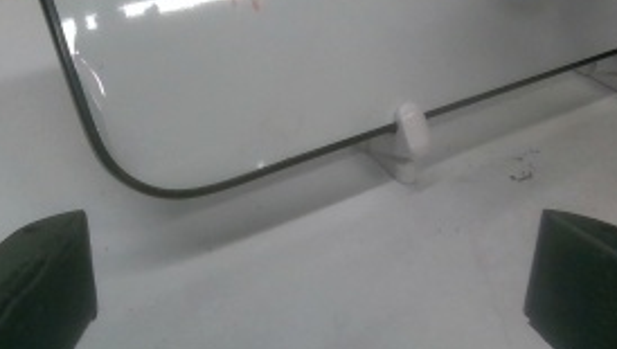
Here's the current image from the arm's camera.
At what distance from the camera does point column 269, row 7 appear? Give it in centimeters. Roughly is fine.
It's about 18 centimeters away.

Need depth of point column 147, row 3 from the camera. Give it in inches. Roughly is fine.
6 inches.

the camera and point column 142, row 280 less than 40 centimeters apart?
yes

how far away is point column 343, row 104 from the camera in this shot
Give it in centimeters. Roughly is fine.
Somewhere near 20 centimeters.

